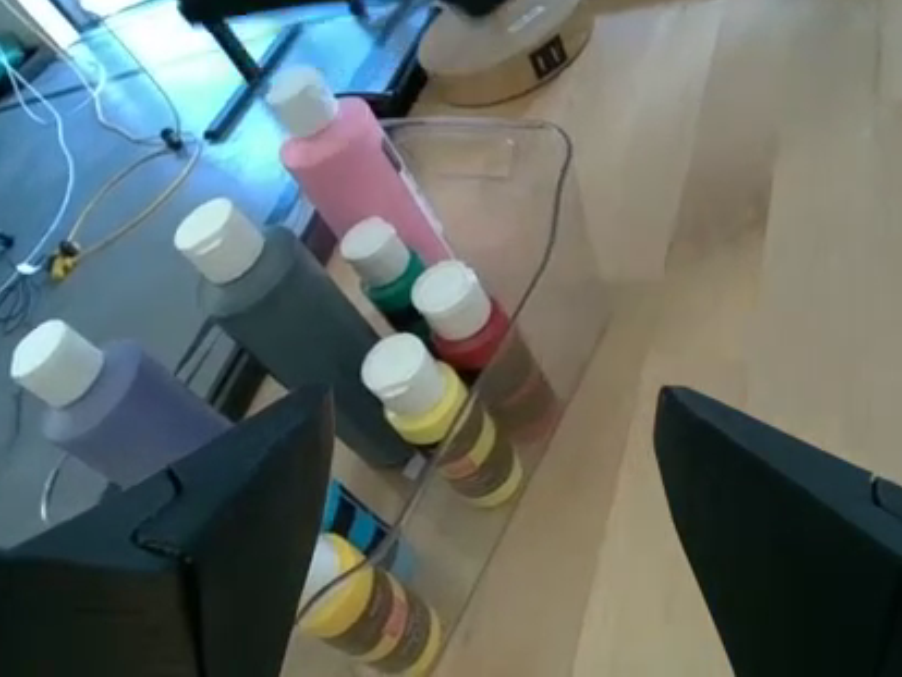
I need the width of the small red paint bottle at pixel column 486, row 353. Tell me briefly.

I'd say 29 mm.

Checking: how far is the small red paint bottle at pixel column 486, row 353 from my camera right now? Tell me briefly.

It's about 295 mm away.

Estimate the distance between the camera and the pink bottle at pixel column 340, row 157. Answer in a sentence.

The pink bottle at pixel column 340, row 157 sits about 319 mm away.

